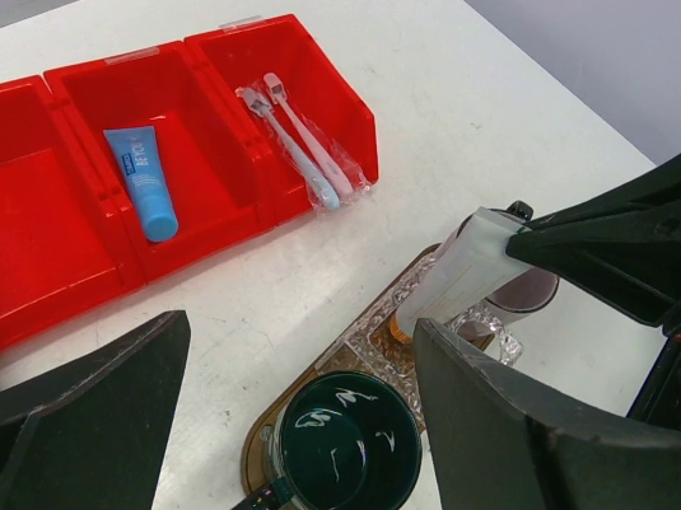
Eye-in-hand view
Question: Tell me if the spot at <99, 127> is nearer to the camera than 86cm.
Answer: Yes

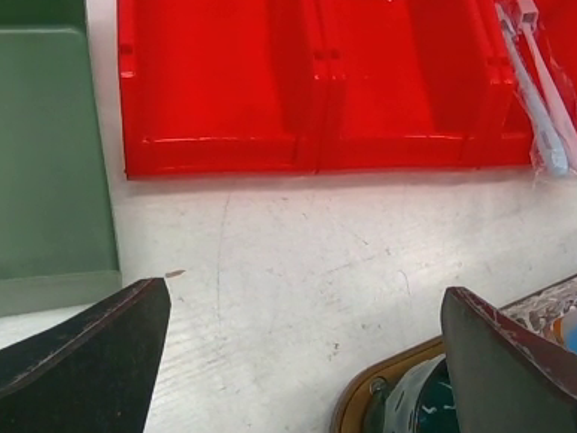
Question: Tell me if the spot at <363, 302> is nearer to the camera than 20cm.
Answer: No

